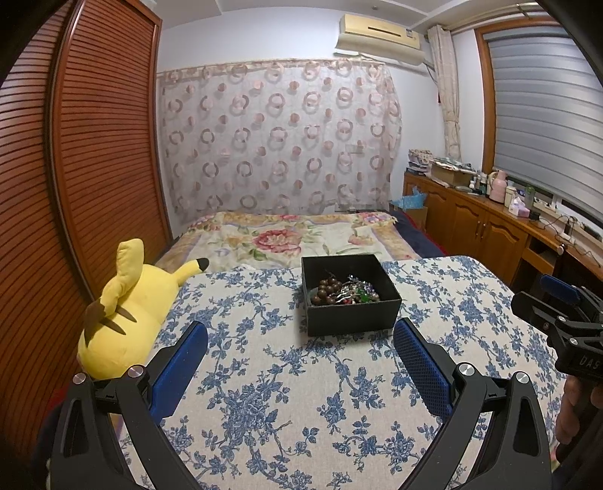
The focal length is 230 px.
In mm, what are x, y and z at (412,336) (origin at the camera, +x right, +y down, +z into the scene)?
(49, 36, 90)

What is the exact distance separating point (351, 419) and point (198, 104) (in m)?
2.344

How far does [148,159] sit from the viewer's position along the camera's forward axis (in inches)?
37.43

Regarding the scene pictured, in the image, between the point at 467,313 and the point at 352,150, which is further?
the point at 352,150

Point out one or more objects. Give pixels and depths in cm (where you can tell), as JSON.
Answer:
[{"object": "small black open-topped square box", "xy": [352, 298]}, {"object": "blue-flowered cream cloth", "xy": [286, 396], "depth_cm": 22.8}]

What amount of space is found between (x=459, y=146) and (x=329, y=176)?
1377mm

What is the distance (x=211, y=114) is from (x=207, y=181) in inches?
25.50

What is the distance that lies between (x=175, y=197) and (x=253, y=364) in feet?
7.340

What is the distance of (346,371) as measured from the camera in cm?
25.5

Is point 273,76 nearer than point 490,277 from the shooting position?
No

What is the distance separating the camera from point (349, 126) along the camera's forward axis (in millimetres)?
1896

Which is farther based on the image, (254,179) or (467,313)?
(254,179)

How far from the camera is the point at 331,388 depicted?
9.29 inches

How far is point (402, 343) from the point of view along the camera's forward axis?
9.9 centimetres

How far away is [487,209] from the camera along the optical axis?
1.151 m

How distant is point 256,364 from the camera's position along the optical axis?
0.267 metres

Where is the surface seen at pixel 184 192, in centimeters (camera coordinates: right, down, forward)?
(-113.9, -63.2, 200.5)

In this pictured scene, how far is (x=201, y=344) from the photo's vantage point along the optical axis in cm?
10.3
